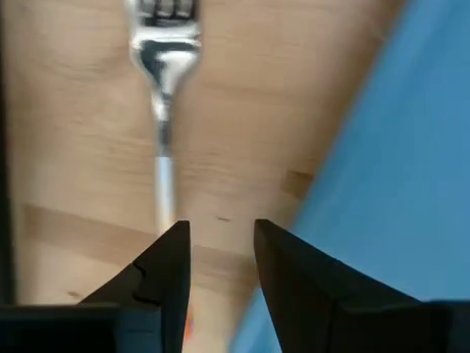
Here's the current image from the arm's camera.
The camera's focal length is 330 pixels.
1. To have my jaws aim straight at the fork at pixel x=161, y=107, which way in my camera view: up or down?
Up
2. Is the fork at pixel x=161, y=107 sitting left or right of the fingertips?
Left
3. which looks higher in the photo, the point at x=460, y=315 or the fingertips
The fingertips
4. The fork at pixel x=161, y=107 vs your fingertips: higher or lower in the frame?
Higher
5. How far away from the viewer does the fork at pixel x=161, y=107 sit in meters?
0.14 m
